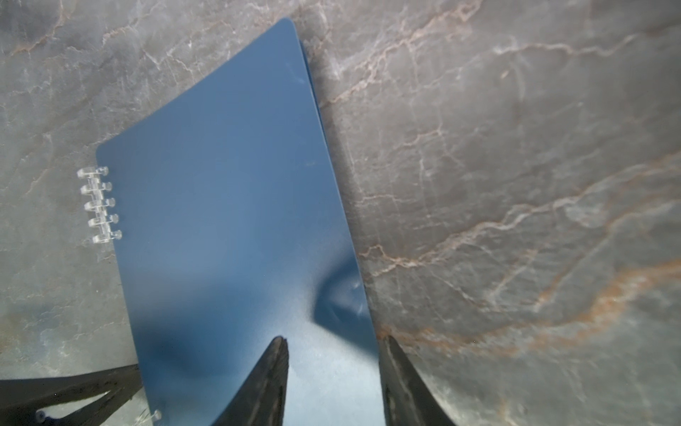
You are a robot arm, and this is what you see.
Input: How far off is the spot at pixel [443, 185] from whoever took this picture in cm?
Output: 8.8 cm
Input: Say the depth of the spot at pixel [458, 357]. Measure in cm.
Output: 9.0 cm
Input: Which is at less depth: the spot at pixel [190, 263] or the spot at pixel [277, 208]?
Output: the spot at pixel [277, 208]
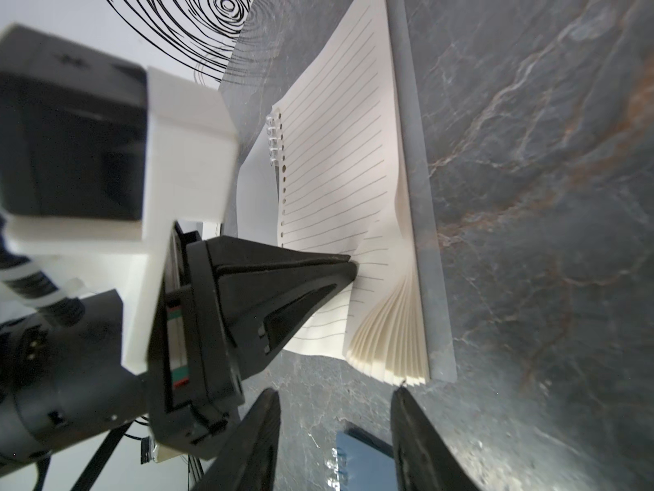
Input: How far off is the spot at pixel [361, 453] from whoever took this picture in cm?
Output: 15.9 cm
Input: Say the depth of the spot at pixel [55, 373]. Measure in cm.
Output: 10.6 cm
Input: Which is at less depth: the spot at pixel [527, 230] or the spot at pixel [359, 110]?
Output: the spot at pixel [527, 230]
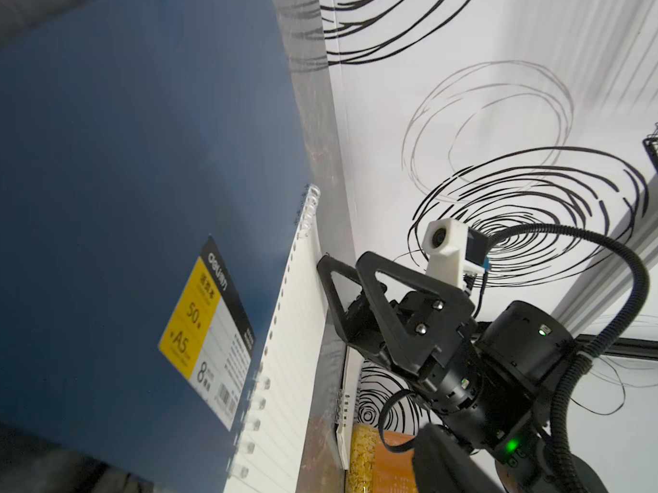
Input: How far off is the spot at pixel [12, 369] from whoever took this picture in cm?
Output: 5.8 cm
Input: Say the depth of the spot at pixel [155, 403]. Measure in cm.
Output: 9.9 cm
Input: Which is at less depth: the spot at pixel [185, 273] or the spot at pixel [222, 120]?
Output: the spot at pixel [185, 273]
